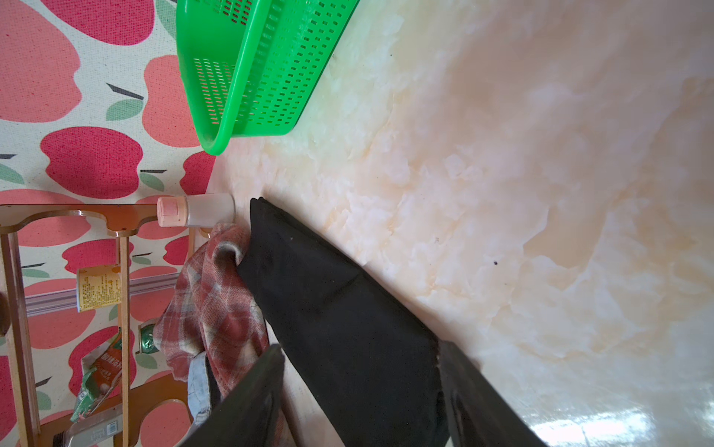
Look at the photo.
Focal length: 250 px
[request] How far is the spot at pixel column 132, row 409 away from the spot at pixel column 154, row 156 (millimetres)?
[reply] It comes to 586 millimetres.
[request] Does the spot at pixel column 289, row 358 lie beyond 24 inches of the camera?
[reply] no
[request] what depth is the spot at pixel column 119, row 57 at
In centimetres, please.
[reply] Roughly 39.0 centimetres from the viewpoint.
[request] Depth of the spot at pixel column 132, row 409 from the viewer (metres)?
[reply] Approximately 0.619 metres.
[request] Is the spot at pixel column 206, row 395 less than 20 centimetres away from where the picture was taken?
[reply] no
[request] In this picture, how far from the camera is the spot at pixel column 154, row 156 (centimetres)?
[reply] About 53.4 centimetres.
